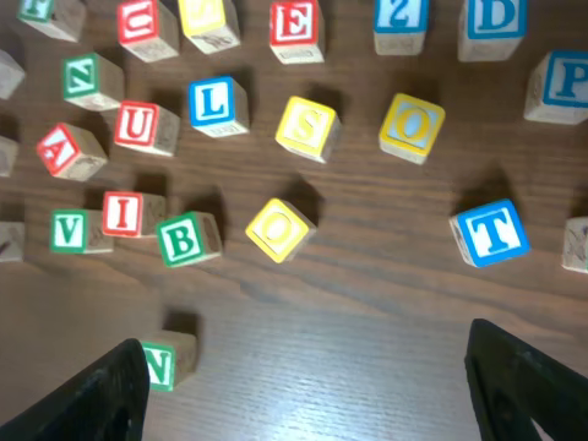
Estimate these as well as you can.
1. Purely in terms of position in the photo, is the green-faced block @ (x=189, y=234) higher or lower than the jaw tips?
higher
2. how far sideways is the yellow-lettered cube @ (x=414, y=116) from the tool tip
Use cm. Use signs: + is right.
+7
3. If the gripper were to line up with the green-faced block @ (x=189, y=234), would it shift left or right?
left
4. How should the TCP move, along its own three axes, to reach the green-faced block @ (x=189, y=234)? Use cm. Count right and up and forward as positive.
-7, -5, +16
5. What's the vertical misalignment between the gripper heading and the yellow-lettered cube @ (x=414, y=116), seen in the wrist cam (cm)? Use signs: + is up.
+3
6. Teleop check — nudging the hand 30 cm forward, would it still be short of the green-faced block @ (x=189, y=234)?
no
